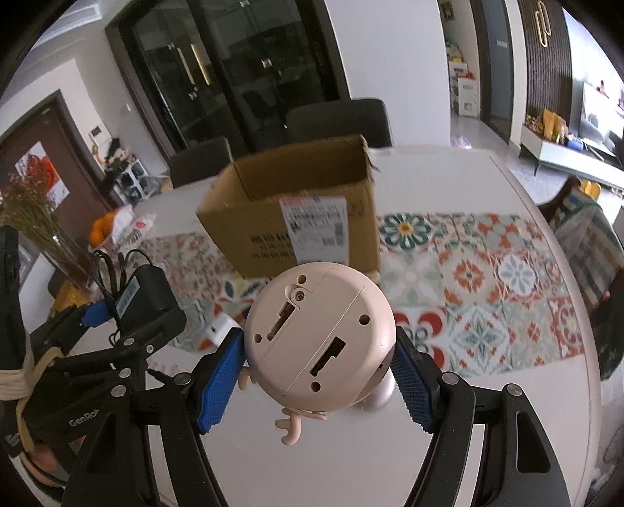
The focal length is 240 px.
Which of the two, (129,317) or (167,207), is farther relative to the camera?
(167,207)

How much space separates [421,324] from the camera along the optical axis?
0.284 m

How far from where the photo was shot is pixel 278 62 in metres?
1.080

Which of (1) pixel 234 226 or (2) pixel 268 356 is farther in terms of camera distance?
(1) pixel 234 226

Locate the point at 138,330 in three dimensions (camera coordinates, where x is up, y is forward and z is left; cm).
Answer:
(-3.6, 10.9, 10.4)

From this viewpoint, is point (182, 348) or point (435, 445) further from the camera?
point (182, 348)

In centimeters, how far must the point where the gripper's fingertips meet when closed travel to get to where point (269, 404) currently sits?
20.1

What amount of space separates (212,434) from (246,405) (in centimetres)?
7.1

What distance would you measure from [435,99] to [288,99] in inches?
36.39

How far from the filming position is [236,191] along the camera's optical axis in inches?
15.49

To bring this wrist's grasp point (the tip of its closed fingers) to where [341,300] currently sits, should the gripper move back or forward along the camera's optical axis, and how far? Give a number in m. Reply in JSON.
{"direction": "back", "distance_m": 0.030}

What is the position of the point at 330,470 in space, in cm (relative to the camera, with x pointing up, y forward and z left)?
(-22.6, 19.9, -1.6)

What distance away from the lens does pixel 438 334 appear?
0.268 meters

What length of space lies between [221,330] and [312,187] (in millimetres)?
277

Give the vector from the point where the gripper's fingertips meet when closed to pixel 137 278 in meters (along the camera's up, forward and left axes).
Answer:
(0.029, 0.007, 0.127)

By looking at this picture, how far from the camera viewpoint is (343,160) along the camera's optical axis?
35.6 cm

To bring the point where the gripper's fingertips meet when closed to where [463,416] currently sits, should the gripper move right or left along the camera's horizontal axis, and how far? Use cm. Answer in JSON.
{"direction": "right", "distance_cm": 4.3}

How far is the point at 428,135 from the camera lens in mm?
1221

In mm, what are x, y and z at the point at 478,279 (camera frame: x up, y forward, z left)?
(-15, 296, -240)

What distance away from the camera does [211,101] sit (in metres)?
1.350

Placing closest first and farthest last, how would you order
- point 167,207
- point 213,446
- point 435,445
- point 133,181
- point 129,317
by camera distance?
1. point 435,445
2. point 129,317
3. point 213,446
4. point 167,207
5. point 133,181

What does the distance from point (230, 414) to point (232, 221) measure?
0.258 metres

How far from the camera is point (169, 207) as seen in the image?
73.2 centimetres

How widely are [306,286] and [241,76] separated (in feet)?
5.690

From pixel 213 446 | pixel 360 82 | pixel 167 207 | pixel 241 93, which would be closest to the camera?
pixel 213 446

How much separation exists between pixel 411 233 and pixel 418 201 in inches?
3.78

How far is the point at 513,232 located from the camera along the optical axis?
0.324 m
